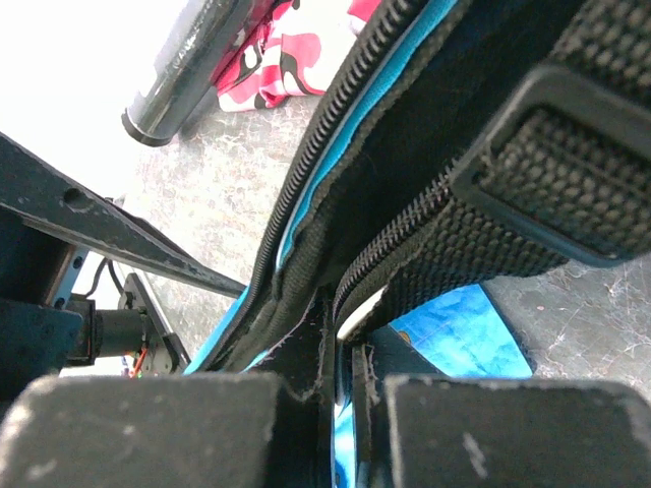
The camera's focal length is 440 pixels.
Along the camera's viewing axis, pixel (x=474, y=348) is 0.265 m out.
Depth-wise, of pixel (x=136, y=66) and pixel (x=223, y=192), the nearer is pixel (x=223, y=192).
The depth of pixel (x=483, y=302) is 0.266 m.
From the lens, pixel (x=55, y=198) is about 0.153 m away.
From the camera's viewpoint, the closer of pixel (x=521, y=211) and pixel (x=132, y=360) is pixel (x=521, y=211).
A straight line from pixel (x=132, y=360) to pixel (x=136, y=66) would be 0.456 m long.
